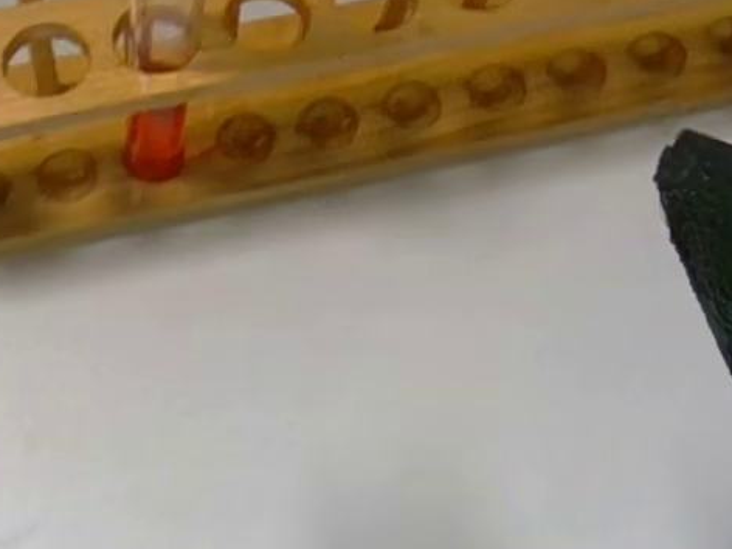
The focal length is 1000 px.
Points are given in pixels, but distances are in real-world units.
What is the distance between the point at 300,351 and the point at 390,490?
0.165ft

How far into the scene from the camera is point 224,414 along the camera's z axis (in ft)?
1.024

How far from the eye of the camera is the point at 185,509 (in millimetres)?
300

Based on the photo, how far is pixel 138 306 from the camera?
318mm

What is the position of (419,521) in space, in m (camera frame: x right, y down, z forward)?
(0.014, 0.073, 0.312)

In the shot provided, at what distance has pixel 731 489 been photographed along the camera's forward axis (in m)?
0.333

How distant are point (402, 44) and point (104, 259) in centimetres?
12.3

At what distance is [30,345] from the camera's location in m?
0.308

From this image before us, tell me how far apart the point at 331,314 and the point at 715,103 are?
0.163 m

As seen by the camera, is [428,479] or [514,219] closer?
[428,479]

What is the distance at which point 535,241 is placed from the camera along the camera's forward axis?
1.153ft

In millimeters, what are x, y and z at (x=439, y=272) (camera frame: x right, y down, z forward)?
(23, -1, 342)

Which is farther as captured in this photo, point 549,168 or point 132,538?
point 549,168

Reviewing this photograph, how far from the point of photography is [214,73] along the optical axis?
25.4 cm

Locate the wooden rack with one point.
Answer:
[605,31]

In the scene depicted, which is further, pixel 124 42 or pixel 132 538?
pixel 132 538

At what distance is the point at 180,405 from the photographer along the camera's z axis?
31.1 centimetres

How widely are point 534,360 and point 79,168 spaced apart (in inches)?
6.27
